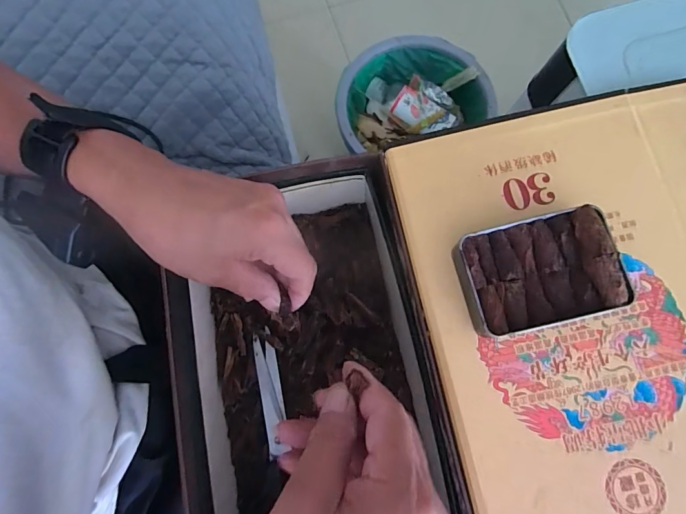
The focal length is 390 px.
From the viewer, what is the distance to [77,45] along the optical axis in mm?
420

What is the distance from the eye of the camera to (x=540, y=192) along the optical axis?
0.882 ft

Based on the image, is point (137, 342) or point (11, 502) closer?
point (11, 502)

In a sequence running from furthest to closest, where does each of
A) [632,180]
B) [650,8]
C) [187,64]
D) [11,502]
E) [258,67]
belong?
1. [258,67]
2. [187,64]
3. [650,8]
4. [632,180]
5. [11,502]

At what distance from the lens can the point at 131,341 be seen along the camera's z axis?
0.329 m

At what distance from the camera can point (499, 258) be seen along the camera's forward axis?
24.5cm

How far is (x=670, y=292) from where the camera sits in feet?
0.814

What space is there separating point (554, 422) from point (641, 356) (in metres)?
0.069

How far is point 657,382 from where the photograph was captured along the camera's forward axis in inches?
9.34

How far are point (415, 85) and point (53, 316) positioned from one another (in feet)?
2.136

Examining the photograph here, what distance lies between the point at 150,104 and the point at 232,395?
347 mm

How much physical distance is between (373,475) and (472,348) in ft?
0.364

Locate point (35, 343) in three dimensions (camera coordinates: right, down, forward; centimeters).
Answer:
(-19.0, 5.4, 24.0)

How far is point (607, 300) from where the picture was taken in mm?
227

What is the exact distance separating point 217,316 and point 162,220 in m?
0.138

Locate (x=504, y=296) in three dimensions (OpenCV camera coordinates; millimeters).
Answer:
(100, 25, 240)

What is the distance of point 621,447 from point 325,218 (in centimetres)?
27.5

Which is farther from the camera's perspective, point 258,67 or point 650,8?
point 258,67

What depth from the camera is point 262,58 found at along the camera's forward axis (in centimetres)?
52.1

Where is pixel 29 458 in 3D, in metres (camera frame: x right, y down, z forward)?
(-0.182, 0.117, 0.225)

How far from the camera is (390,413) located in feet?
0.640

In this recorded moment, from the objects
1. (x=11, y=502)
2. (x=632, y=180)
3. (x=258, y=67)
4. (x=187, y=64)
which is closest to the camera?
(x=11, y=502)

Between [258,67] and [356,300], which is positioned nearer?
[356,300]
